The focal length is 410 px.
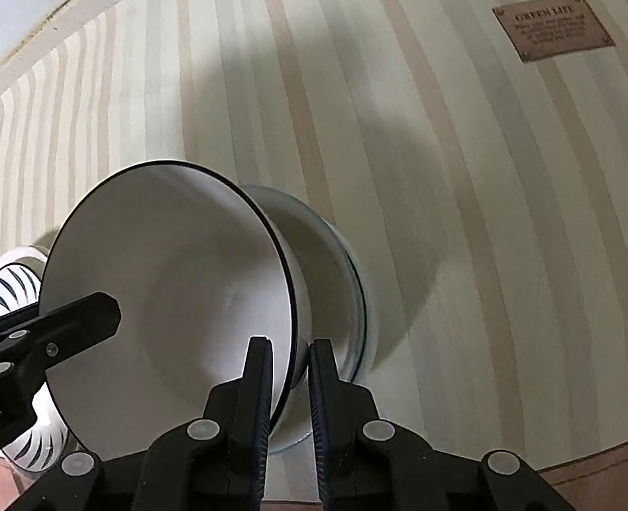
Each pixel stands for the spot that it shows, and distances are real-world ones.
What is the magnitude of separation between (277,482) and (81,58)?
410mm

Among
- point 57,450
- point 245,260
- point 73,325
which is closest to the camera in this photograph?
point 73,325

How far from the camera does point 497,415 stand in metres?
0.179

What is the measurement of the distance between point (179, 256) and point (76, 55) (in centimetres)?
33.4

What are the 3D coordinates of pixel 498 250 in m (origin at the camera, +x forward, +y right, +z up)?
(0.189, 0.092, 0.002)

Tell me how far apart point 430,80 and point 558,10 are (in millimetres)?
104

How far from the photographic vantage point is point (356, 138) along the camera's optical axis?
0.728 ft

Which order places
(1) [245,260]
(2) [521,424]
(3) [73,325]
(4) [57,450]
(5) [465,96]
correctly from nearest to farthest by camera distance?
(3) [73,325]
(1) [245,260]
(2) [521,424]
(5) [465,96]
(4) [57,450]

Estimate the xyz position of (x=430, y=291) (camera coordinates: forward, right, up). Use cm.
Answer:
(19.9, 5.8, -1.8)

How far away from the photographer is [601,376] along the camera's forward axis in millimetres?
162

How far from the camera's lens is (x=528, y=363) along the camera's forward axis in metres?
0.177

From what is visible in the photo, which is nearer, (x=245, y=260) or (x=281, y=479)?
(x=245, y=260)

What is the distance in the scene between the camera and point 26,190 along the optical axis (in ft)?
1.092

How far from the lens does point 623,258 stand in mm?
165

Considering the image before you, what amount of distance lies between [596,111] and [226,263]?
0.680ft

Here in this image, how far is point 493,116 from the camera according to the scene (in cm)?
19.7

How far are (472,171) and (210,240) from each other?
135mm

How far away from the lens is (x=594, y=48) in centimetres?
17.7

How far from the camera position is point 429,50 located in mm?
213

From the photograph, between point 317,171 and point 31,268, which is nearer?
point 317,171

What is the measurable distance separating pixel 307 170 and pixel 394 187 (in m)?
0.051

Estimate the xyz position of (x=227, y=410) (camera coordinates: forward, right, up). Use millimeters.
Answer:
(86, -19, -35)
